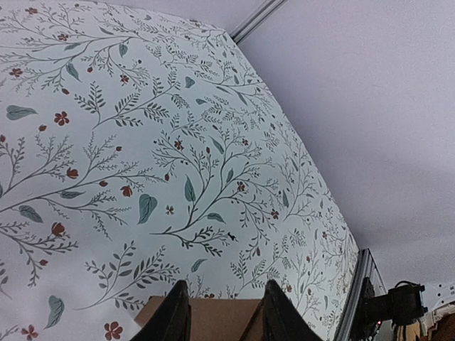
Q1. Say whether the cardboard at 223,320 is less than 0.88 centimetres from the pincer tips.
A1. No.

